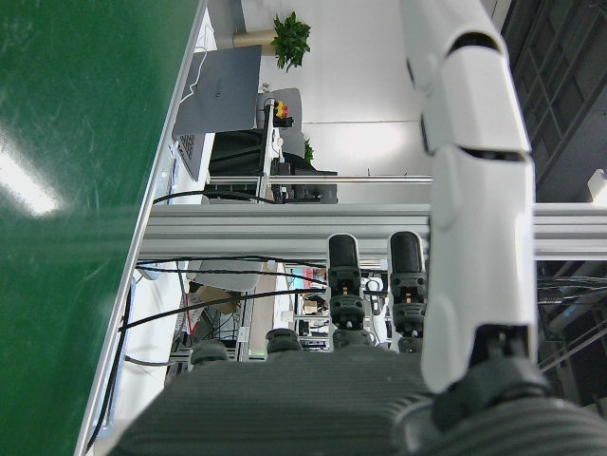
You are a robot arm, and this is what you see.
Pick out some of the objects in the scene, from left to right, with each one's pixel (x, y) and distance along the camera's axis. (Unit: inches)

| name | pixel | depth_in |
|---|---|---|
| silver aluminum beam | [104, 360] | 11.8 |
| gray laptop | [225, 94] | 48.2 |
| silver aluminum beam | [561, 231] | 19.4 |

